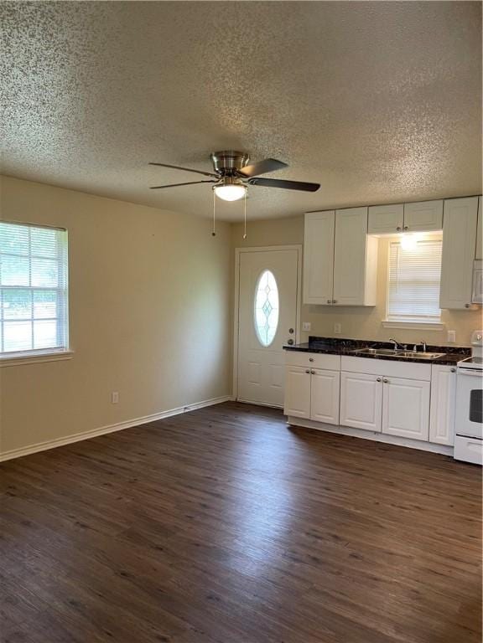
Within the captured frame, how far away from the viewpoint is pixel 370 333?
208 inches

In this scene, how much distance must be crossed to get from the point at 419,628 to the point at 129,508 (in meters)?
1.93

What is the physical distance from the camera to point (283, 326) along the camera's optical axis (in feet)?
19.8

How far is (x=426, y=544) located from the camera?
9.07 ft

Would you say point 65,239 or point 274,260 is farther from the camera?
point 274,260

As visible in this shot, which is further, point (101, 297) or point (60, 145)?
point (101, 297)

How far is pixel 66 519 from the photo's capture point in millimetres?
2996

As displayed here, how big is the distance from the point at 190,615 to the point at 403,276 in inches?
160

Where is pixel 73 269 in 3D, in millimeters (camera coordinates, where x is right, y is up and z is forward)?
(-1663, 518, 4504)

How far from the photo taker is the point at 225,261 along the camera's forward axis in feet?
21.2

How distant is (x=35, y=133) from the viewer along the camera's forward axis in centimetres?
290

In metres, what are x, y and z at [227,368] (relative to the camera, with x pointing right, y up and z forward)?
(-0.20, -0.68, 6.57)

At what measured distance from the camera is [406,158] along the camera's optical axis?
3258mm

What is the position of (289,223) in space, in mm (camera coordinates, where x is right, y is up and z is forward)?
(626, 1279, 5914)

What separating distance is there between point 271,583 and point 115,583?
2.62ft

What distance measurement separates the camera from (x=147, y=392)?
5.35 m

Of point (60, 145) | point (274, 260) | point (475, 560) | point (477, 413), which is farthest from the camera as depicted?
point (274, 260)

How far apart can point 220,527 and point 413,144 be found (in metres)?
2.77

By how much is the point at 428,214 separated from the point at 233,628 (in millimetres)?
4007

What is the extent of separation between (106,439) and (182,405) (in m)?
1.33

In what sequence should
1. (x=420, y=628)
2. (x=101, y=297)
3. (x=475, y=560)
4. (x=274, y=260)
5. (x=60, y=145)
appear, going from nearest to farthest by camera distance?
(x=420, y=628)
(x=475, y=560)
(x=60, y=145)
(x=101, y=297)
(x=274, y=260)

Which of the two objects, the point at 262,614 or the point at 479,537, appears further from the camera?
the point at 479,537

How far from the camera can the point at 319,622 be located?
208cm
